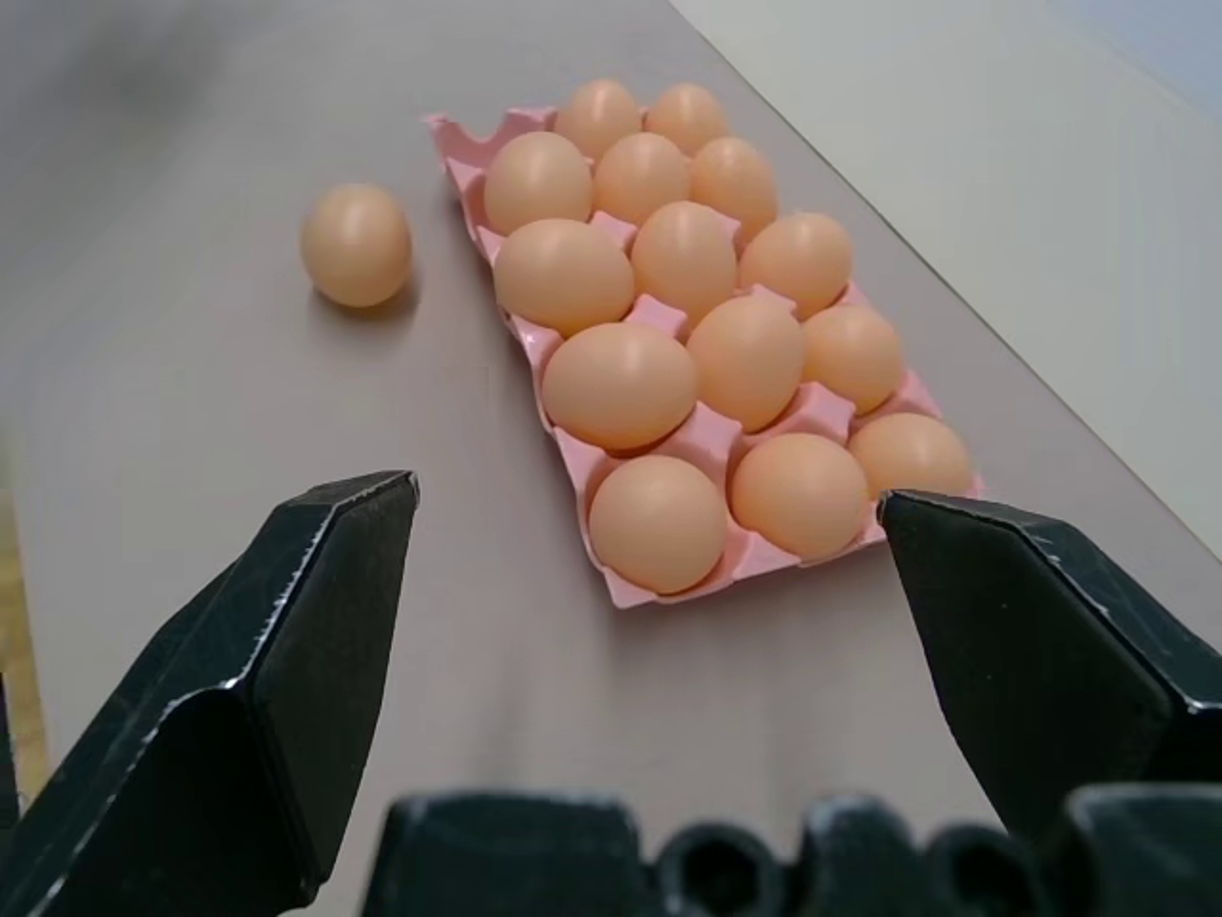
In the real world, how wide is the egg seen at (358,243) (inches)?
1.5

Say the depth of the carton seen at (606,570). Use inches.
8.1

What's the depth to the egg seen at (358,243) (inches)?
10.2

